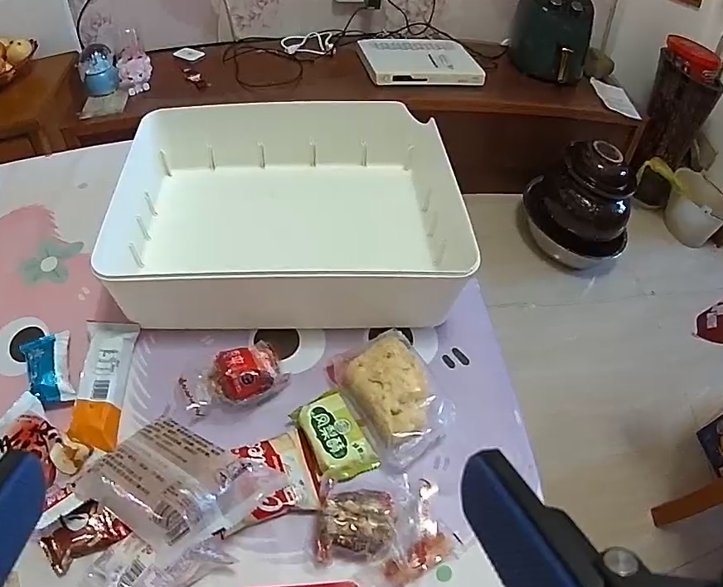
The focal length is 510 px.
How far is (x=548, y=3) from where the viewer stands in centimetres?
124.4

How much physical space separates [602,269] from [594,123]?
0.443 meters

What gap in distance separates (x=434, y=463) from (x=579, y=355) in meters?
1.030

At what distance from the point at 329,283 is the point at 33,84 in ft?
3.990

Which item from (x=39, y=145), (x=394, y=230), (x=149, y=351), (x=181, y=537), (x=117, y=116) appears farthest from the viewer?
(x=117, y=116)

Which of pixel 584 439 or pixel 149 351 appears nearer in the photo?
pixel 149 351

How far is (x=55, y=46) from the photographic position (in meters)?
1.181

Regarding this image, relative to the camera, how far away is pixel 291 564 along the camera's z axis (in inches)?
12.67

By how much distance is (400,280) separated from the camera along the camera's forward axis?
0.385 meters

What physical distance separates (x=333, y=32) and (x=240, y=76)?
1.216 feet

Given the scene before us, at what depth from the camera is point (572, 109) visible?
4.407 ft

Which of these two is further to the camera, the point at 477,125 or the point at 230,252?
the point at 477,125

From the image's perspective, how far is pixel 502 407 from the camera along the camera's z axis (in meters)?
0.414

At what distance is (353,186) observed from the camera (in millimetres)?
562

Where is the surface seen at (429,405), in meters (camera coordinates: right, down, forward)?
(0.054, 0.084, 0.379)

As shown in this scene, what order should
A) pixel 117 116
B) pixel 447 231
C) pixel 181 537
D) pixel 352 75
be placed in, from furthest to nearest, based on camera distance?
pixel 352 75, pixel 117 116, pixel 447 231, pixel 181 537

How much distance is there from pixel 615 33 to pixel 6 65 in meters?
1.929

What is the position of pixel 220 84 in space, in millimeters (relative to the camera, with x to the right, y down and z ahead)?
(-359, -570, 1254)

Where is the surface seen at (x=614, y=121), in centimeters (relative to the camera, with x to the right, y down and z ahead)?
(81.4, -52.3, 138.2)

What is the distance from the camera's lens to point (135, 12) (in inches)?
50.06

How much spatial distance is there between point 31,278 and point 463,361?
44.3cm

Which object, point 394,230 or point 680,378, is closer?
point 394,230

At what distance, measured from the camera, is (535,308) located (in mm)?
1345
